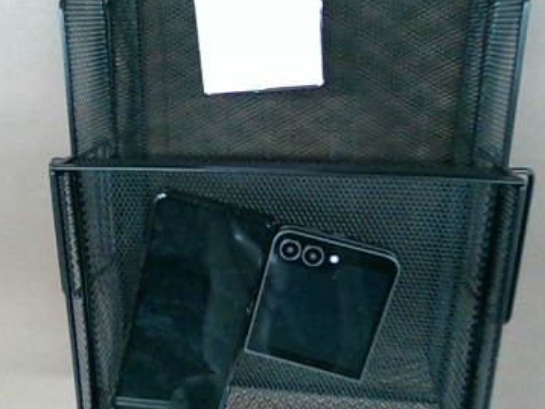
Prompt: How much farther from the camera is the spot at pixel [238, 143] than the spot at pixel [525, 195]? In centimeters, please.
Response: 14.8cm

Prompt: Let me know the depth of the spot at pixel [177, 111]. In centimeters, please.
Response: 45.7cm

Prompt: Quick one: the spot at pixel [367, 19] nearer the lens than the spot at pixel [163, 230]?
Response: No

